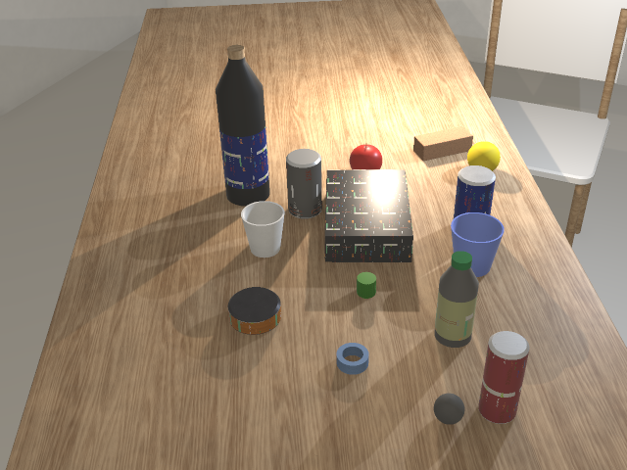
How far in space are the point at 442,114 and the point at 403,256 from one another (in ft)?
1.896

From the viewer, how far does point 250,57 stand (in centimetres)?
211.1

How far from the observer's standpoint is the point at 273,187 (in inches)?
62.24

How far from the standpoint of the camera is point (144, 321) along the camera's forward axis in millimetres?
1264

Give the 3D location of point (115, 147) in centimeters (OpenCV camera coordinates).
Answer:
(-44.3, -19.6, 172.8)

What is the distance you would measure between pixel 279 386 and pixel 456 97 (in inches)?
39.95

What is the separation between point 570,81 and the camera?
3769 millimetres

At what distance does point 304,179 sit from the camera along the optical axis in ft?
4.695

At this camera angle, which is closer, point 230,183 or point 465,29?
point 230,183

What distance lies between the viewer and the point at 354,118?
71.34 inches

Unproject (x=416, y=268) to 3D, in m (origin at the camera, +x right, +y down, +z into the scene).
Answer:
(0.182, 0.059, 1.359)

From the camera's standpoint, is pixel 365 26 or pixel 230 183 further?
pixel 365 26

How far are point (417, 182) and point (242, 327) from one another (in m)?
0.549

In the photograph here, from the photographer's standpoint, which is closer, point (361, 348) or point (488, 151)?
point (361, 348)

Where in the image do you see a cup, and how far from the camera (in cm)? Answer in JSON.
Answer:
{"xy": [477, 231], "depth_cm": 136.0}

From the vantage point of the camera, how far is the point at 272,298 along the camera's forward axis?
4.103ft

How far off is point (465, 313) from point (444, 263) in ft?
0.717

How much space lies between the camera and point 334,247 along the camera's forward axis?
1.358 metres
